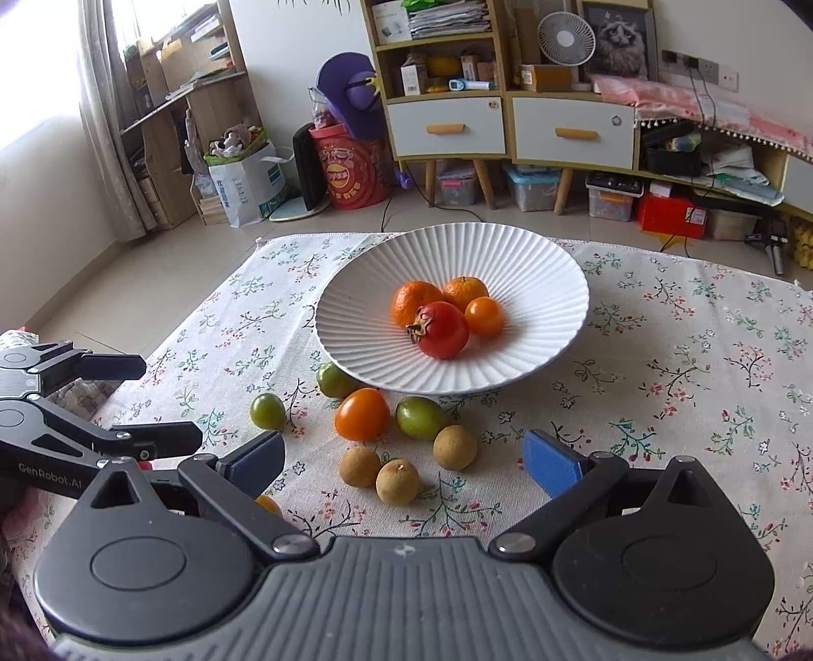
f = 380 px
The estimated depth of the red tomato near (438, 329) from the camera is 24.4cm.
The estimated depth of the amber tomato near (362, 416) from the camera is 23.3cm.
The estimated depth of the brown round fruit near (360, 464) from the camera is 21.0cm.
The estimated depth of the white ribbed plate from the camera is 28.4cm.
